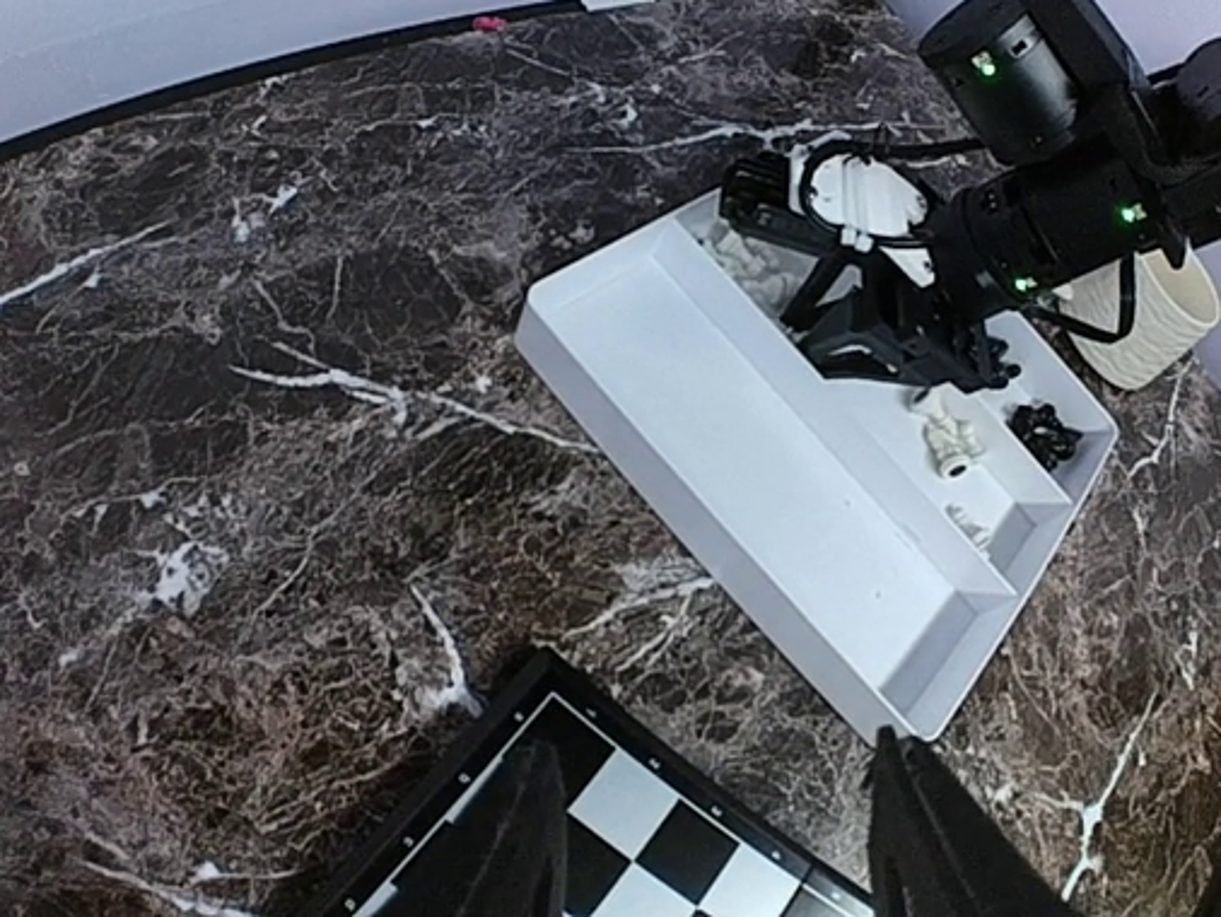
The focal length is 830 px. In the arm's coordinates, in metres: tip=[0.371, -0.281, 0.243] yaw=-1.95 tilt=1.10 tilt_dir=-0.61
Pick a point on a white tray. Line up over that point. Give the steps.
White tray: at (792, 476)
Where the gripper would land: (467, 825)
Gap right in the picture ≈ 0.141 m
Gap up in the picture ≈ 0.173 m
Picture right, in the arm's axes = (cos(yaw), sin(yaw)) = (cos(-1.95), sin(-1.95)) = (-0.370, -0.929)
Picture up, in the arm's axes = (-sin(yaw), cos(yaw)) = (0.929, -0.370)
Move = gap right × picture right + gap up × picture up = 0.141 × (-0.370, -0.929) + 0.173 × (0.929, -0.370) = (0.109, -0.195) m
Goal = tip + move = (0.371, -0.281) + (0.109, -0.195) = (0.480, -0.476) m
Distance to move = √(0.109² + (-0.195)²) = 0.223 m
Lined up to begin with (within 0.02 m)? 0.223 ≥ 0.02, so no
